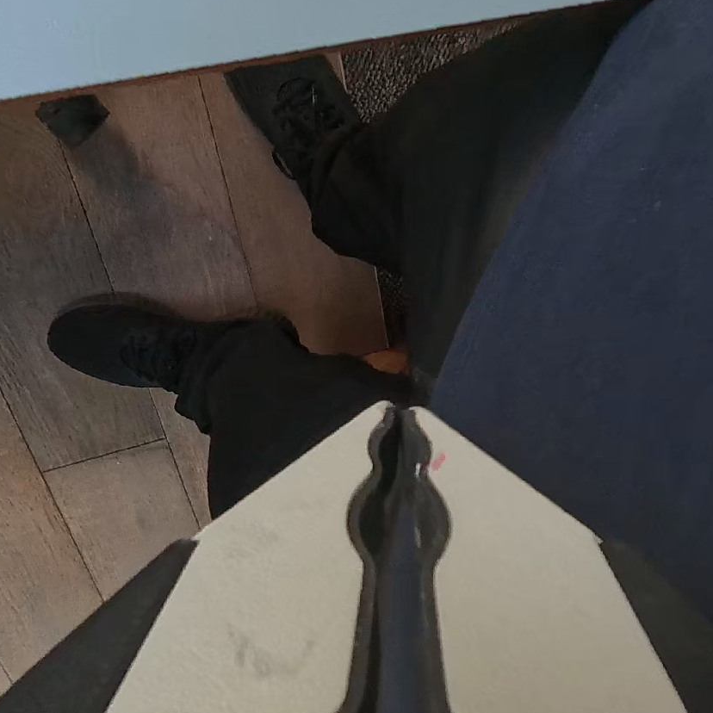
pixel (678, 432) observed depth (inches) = 5.7
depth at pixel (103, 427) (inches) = 37.0
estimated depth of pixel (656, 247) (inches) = 6.4
